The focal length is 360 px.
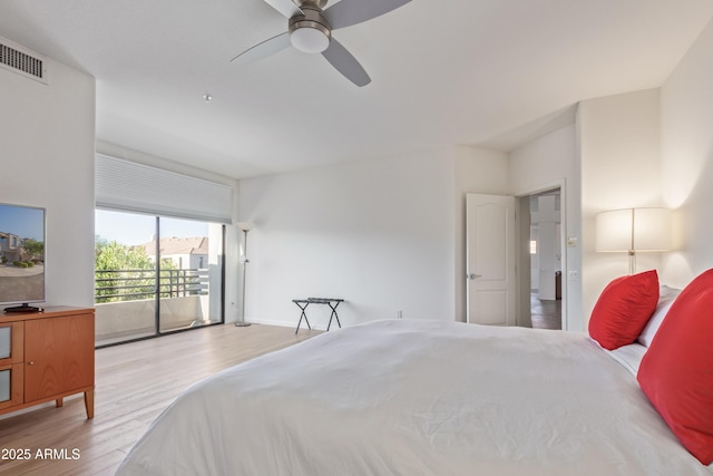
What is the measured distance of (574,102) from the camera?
11.2 feet

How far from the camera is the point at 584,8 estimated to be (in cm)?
215

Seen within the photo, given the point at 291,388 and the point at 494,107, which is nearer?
the point at 291,388

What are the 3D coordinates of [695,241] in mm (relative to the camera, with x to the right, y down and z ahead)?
(2346, 23, 2469)

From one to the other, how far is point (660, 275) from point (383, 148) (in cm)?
326

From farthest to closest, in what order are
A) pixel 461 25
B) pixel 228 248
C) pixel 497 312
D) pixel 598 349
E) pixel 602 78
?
pixel 228 248
pixel 497 312
pixel 602 78
pixel 461 25
pixel 598 349

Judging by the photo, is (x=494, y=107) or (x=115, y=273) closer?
(x=494, y=107)

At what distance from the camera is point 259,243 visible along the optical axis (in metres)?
6.31

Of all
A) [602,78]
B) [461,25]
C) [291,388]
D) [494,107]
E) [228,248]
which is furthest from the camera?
[228,248]

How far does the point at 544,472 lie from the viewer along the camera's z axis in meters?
0.82

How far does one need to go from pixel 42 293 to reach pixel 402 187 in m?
4.03

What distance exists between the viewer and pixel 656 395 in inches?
40.7

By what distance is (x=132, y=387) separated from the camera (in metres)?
3.10

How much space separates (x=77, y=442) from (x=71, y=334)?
2.25 feet

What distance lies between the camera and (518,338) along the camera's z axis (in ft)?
6.57

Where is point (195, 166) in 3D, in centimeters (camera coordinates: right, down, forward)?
(-258, -114, 572)

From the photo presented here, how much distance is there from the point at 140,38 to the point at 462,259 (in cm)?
404

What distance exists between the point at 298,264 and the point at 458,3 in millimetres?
4490

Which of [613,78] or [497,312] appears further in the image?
[497,312]

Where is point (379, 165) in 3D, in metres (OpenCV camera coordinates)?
(0.34, -1.07, 5.30)

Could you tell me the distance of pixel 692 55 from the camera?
2531 mm

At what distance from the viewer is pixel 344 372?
1393 mm

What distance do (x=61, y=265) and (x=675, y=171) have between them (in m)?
4.86
